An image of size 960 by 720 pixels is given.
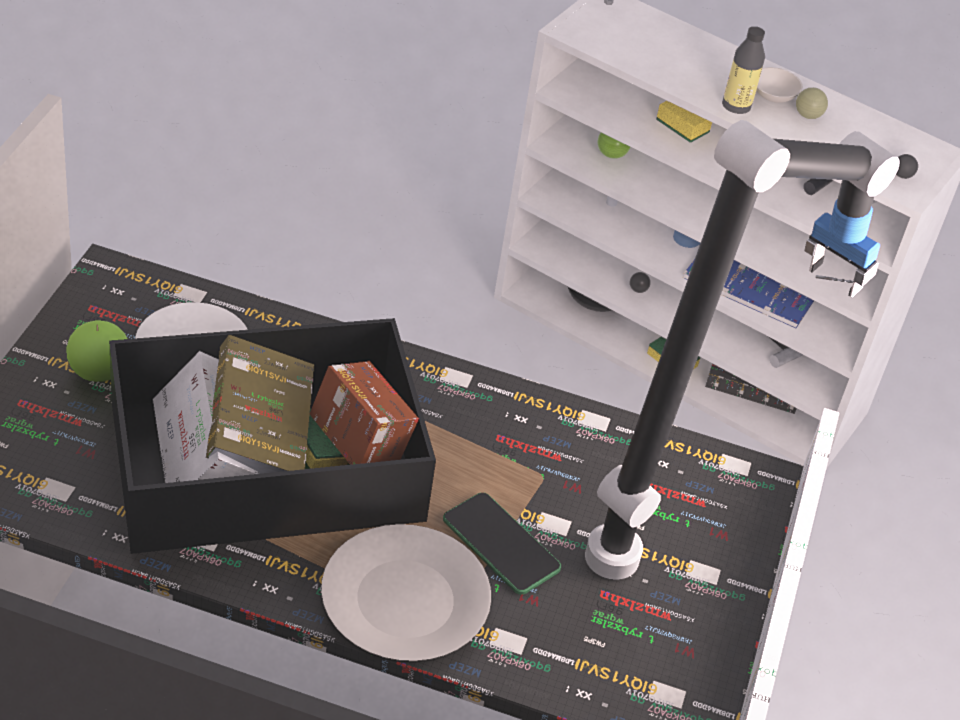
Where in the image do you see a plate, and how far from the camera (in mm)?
(406, 592), 2177 mm

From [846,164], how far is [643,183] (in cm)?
140.7

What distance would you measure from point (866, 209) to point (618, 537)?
1.668 ft

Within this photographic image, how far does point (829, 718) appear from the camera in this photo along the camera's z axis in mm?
3029

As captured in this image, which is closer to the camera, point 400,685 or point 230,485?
point 230,485

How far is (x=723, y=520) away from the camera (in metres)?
2.33

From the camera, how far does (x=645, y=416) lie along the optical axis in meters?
2.07

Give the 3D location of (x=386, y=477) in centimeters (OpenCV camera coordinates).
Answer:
(-11.7, 14.7, 218.5)

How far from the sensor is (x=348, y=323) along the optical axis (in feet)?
7.68

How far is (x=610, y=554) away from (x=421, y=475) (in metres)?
0.26

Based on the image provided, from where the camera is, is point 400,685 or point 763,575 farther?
point 400,685

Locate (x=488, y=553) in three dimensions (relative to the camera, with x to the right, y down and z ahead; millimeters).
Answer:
(11, 248, 2232)

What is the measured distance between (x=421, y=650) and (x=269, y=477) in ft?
0.92

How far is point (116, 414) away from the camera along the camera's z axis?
2235 mm

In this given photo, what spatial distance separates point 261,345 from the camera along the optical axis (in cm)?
232.8

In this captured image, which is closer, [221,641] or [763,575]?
[763,575]

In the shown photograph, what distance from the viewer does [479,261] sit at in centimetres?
377.6

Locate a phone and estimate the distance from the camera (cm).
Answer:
(502, 543), 224.6 cm

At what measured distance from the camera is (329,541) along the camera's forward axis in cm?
222.6
